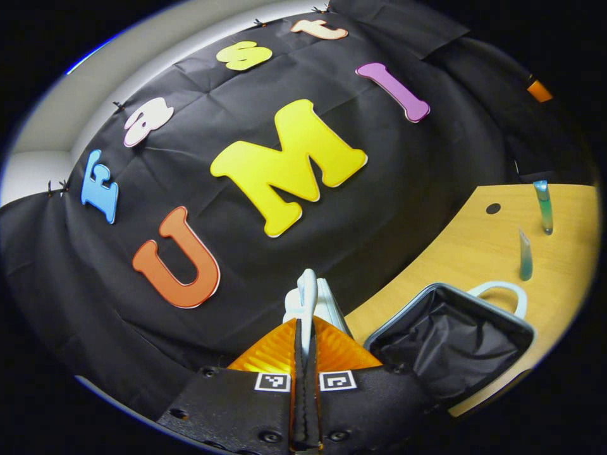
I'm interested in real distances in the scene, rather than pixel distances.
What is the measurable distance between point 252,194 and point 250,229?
10.3 cm

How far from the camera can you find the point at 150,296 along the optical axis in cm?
51.3

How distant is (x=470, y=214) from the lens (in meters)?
0.483

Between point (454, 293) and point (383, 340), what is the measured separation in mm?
177

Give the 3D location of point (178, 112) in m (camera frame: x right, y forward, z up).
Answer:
(-0.417, 0.472, 0.438)

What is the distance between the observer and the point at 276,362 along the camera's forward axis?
2.94 inches

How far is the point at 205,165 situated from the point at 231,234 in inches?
9.21

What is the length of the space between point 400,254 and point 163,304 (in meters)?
0.781

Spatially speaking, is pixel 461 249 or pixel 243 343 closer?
pixel 461 249

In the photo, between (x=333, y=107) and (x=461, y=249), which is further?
(x=333, y=107)

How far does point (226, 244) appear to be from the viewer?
1.678 feet

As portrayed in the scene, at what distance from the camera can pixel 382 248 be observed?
1.705 feet

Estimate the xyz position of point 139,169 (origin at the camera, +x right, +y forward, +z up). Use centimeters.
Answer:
(-56.0, 49.4, 22.7)

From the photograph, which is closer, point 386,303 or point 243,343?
point 386,303

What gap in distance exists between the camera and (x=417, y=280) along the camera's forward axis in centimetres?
46.1

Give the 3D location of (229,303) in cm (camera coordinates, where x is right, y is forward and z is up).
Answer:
(-21.5, 52.4, -24.8)

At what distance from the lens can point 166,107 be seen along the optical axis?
464 mm

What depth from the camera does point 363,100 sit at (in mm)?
476

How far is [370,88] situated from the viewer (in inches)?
18.63

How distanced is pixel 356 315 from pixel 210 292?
425mm

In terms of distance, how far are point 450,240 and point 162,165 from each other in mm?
908
